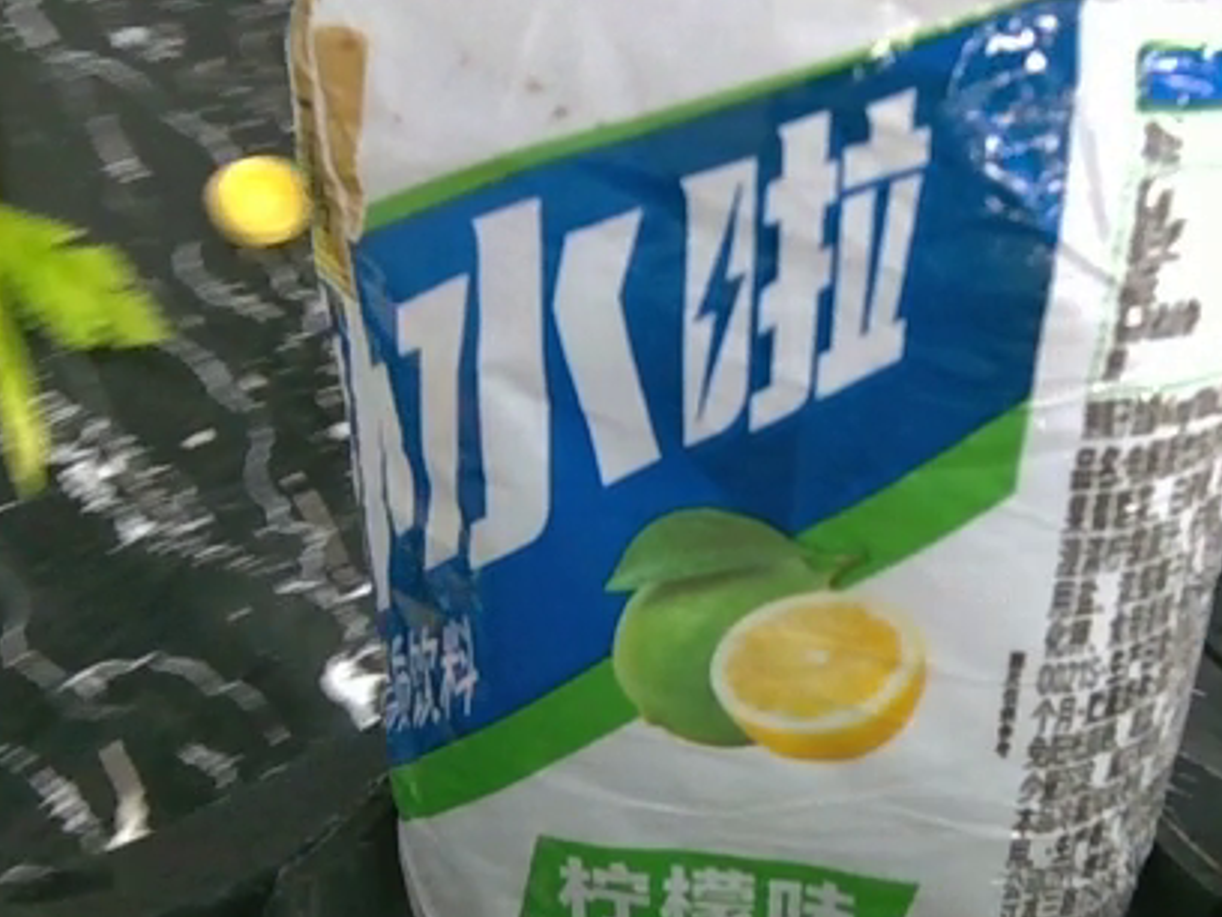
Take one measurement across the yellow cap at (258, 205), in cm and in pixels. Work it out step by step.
Actual size: about 3.2 cm
Edge pixels: (247, 161), (268, 245)
Size in the image = sqrt((268 - 247)^2 + (245 - 161)^2) = 87 px
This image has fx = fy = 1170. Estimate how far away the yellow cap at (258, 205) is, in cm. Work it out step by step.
Distance from the camera = focal length * actual size / size in the image = 1170 * 3.2 / 87 = 43.0 cm
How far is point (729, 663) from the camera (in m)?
0.067
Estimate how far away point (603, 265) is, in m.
0.061
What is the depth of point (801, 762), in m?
0.069
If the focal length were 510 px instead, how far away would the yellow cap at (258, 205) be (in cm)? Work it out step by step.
Distance from the camera = focal length * actual size / size in the image = 510 * 3.2 / 87 = 18.8 cm
